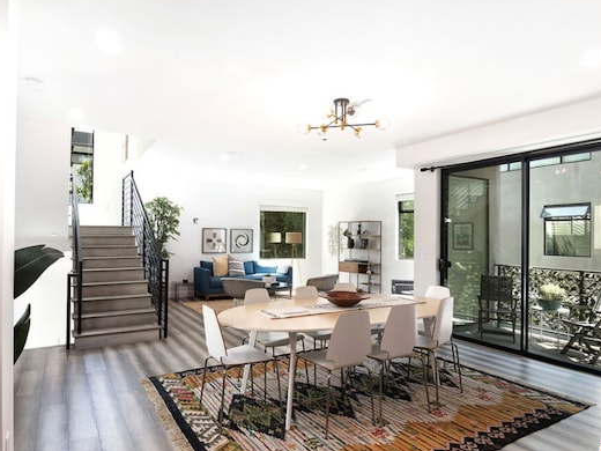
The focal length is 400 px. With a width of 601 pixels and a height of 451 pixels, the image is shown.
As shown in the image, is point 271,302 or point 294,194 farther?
point 294,194

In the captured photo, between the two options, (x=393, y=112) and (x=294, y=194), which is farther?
(x=294, y=194)

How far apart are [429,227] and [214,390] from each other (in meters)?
3.75

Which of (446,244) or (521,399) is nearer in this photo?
(521,399)

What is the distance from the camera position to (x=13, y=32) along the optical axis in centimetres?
190

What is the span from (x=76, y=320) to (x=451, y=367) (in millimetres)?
4407

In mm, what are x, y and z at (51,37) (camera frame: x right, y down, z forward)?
(-1703, -1282, 2683)

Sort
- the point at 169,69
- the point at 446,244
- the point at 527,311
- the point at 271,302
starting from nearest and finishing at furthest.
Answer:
the point at 169,69
the point at 271,302
the point at 527,311
the point at 446,244

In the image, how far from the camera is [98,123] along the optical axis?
4.72 metres

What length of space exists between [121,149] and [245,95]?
6.54m

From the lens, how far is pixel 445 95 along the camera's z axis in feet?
12.5

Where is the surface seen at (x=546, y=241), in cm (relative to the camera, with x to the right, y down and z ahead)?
(278, 18, 468)

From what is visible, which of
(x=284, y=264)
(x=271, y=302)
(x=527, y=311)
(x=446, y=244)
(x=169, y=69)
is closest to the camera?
(x=169, y=69)

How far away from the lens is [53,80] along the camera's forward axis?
11.3 ft

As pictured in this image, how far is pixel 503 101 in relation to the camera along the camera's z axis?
156 inches

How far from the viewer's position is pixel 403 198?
8860 millimetres

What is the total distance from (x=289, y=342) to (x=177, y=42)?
2.37m

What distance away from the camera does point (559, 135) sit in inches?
165

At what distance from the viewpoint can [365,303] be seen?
381cm

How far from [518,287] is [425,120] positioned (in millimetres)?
2278

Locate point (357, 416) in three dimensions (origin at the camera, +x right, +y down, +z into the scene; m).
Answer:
(0.43, 1.45, 3.04)

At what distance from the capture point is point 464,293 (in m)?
5.48

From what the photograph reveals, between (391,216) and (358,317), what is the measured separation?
21.3ft
